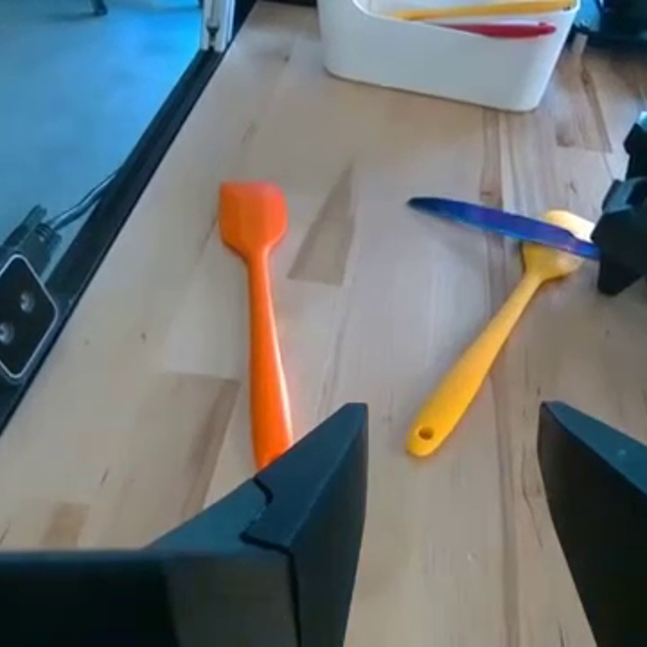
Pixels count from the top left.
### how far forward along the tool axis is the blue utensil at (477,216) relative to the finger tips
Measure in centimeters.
27.2

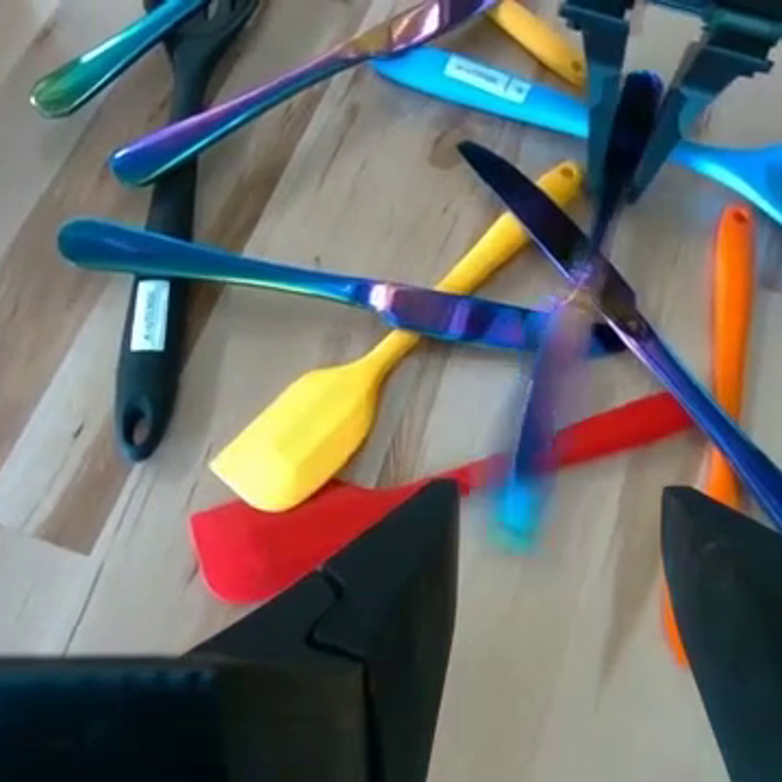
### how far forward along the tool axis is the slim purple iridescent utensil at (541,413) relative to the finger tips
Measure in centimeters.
17.1

